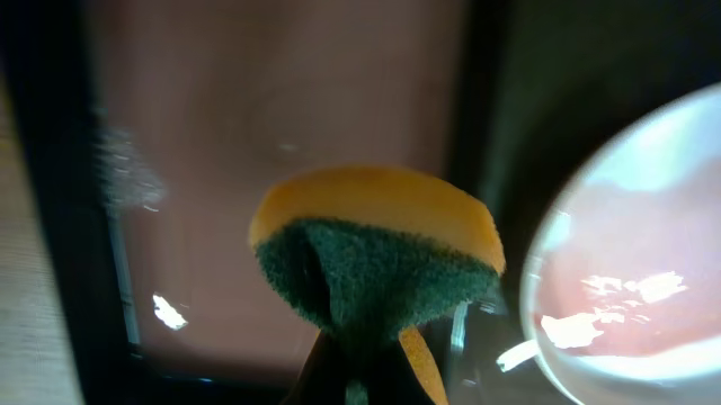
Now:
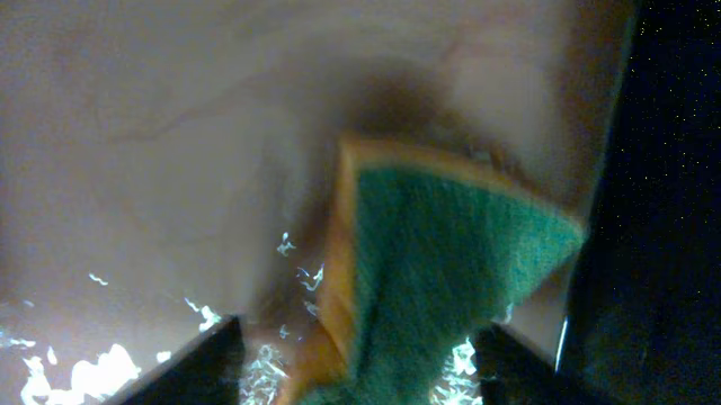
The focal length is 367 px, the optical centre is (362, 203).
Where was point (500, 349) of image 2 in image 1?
on the gripper
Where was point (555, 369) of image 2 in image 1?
on the gripper
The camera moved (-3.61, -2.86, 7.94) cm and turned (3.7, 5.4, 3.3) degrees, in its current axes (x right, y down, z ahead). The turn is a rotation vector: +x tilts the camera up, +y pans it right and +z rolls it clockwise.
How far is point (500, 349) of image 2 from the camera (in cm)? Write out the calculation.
Same point in image 1: it moves with the camera, so can't triangulate
Depth ≈ 7.4 cm
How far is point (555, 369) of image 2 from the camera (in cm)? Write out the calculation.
Same point in image 1: it moves with the camera, so can't triangulate
Depth ≈ 6.4 cm
